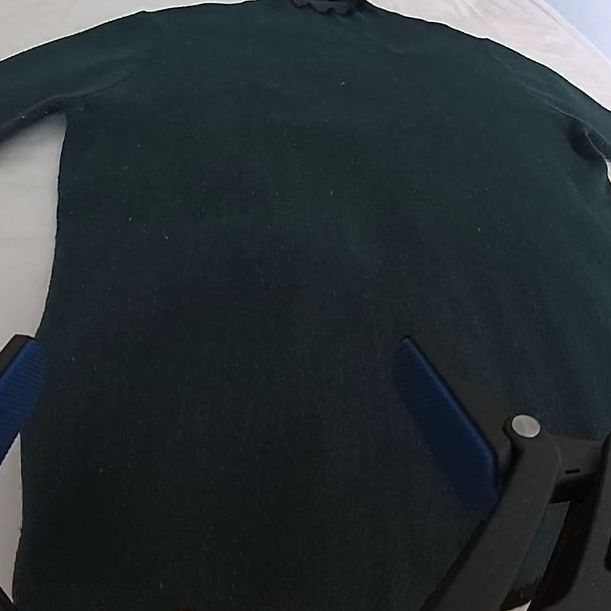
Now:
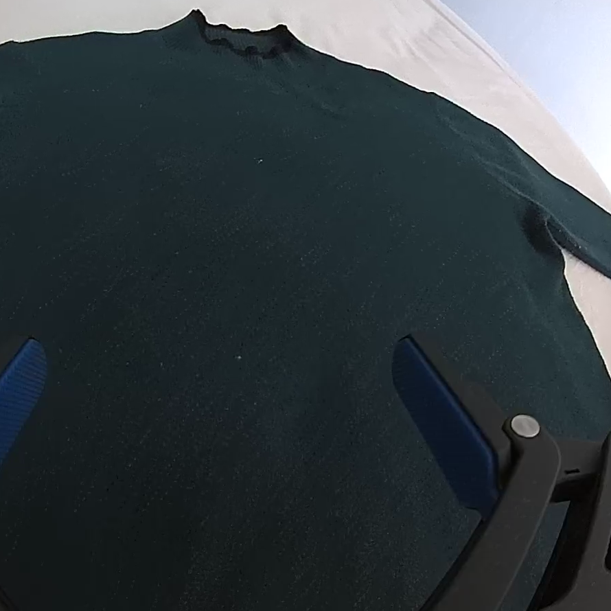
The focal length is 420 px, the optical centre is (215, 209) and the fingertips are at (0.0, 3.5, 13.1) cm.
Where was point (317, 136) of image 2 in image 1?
[387, 66]
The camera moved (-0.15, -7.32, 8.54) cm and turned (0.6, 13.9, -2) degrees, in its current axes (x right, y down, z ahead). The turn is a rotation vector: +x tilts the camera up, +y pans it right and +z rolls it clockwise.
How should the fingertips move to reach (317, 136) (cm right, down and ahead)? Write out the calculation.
Same point in image 1: (387, 66)
Lens distortion: too large to triangulate
Estimated depth: about 30.4 cm
Right of the camera: about 7.7 cm
Down from the camera: about -5.5 cm
From the fingertips = (right, down, depth) - fingertips = (7.7, -5.5, 30.4) - (0.0, 3.5, 13.1) = (7.7, -9.0, 17.3) cm
If I closed now, would that point be between the fingertips? no
